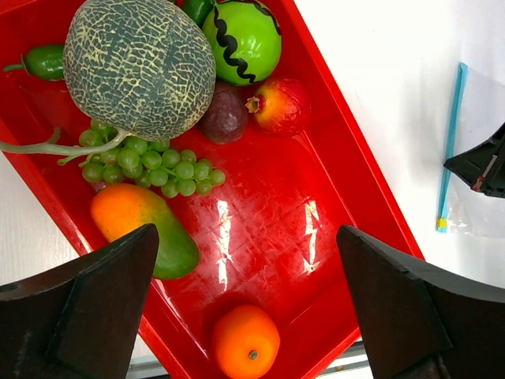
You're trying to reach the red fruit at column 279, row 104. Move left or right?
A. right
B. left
A
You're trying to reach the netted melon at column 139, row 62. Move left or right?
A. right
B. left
B
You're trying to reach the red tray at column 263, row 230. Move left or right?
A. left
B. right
B
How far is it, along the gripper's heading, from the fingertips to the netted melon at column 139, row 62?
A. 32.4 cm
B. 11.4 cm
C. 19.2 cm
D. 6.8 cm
B
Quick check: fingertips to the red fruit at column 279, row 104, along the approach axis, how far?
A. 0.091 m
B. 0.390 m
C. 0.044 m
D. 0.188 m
D
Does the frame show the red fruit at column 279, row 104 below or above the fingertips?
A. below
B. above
B
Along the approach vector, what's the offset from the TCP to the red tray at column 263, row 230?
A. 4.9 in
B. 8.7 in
A
